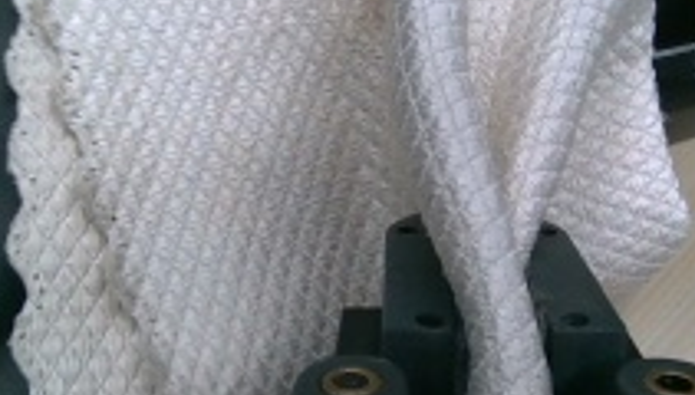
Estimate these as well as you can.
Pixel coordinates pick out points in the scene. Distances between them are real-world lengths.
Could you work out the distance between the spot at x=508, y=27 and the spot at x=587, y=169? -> 3.0 centimetres
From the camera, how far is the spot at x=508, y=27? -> 11.1 centimetres
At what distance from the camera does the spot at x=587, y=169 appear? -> 12.4 centimetres
